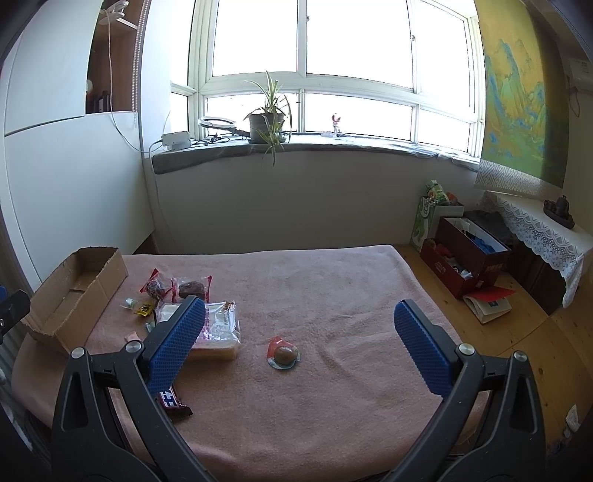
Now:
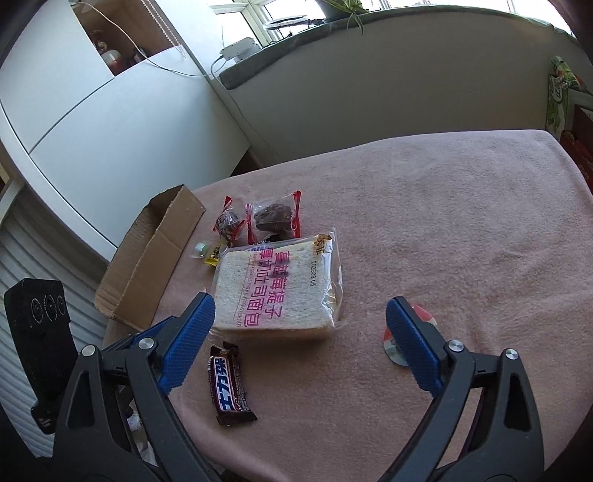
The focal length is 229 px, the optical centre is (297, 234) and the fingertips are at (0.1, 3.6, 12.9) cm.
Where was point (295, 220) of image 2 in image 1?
[207, 294]
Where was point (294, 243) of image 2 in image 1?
[210, 305]
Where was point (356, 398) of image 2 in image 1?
[257, 389]
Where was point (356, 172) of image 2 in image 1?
[247, 271]
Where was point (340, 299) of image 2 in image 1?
[240, 336]
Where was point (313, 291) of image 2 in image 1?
[226, 328]
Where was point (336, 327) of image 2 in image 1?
[238, 352]
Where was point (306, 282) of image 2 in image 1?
[221, 323]
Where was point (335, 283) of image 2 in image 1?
[237, 328]
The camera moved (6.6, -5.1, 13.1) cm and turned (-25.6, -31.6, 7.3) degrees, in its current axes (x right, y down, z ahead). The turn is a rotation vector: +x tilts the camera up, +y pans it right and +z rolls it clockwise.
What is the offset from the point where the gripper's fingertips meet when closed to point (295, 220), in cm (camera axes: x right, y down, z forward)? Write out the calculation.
Match in image 1: (207, 294)
Lens distortion: too large to triangulate
Depth ≈ 24.8 cm
Right of the camera = (x − centre x) × depth / focal length = (295 − 297) × 24.8 / 229 = -0.2 cm
Down from the camera = (y − centre y) × depth / focal length = (220 − 234) × 24.8 / 229 = -1.5 cm
Offset = (right, down, depth) − fingertips = (-0.2, -1.5, 24.8) − (0.1, 3.6, 12.9) = (-0.3, -5.1, 11.9) cm
Would closing now pinch that exact spot? no
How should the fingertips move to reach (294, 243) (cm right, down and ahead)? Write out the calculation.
Match in image 1: (210, 305)
Lens distortion: too large to triangulate
Depth ≈ 19.7 cm
Right of the camera = (x − centre x) × depth / focal length = (294 − 297) × 19.7 / 229 = -0.3 cm
Down from the camera = (y − centre y) × depth / focal length = (243 − 234) × 19.7 / 229 = 0.8 cm
Offset = (right, down, depth) − fingertips = (-0.3, 0.8, 19.7) − (0.1, 3.6, 12.9) = (-0.4, -2.8, 6.8) cm
Would closing now pinch that exact spot? no
